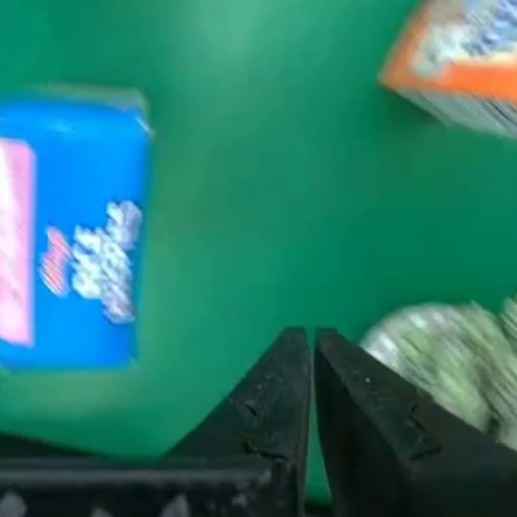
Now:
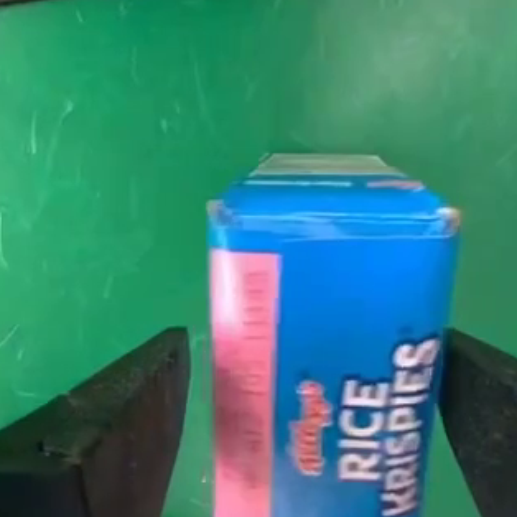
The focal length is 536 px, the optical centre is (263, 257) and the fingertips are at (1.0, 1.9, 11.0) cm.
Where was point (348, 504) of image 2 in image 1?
[84, 314]
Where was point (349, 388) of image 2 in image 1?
[77, 229]
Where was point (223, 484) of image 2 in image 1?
out of view
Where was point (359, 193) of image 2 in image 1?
[85, 107]
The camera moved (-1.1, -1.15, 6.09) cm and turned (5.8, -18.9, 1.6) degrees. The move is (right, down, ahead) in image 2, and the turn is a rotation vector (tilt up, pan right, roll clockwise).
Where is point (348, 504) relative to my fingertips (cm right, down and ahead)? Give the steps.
In image 1: (84, 314)
Lens distortion: small
Without the rotation = (84, 314) rotated by (-5.8, 18.9, -1.6) degrees = (268, 368)
Parallax in y = 368 - 504 = -136 px
Pixels from centre = 368 - 257 = 111 px
Depth = (focal length * move down - pixels from centre * move ahead) / parallax = (536 * (-1.15) - 111 * 6.09) / (-136) = (-616.4 - 675.99) / (-136) = -1292.39 / (-136) = 9.5 cm
Right of the camera = (x - centre x) * depth / focal length = (348 - 263) * 9.5 / 536 = 1.5 cm
Down from the camera = (y - centre y) * depth / focal length = (504 - 257) * 9.5 / 536 = 4.4 cm
From the fingertips = (right, down, depth) - fingertips = (1.5, 4.4, 9.5) - (1.0, 1.9, 11.0) = (0.5, 2.5, -1.5) cm
Would the fingertips close on that exact spot? no
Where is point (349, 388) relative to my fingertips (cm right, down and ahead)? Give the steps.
In image 1: (77, 229)
Lens distortion: small
Without the rotation = (77, 229) rotated by (-5.8, 18.9, -1.6) degrees = (261, 286)
Parallax in y = 286 - 388 = -102 px
Pixels from centre = 286 - 257 = 29 px
Depth = (focal length * move down - pixels from centre * move ahead) / parallax = (536 * (-1.15) - 29 * 6.09) / (-102) = (-616.4 - 176.61) / (-102) = -793.01 / (-102) = 7.8 cm
Right of the camera = (x - centre x) * depth / focal length = (349 - 263) * 7.8 / 536 = 1.3 cm
Down from the camera = (y - centre y) * depth / focal length = (388 - 257) * 7.8 / 536 = 1.9 cm
From the fingertips = (right, down, depth) - fingertips = (1.3, 1.9, 7.8) - (1.0, 1.9, 11.0) = (0.3, 0.0, -3.2) cm
Would the fingertips close on that exact spot? maybe
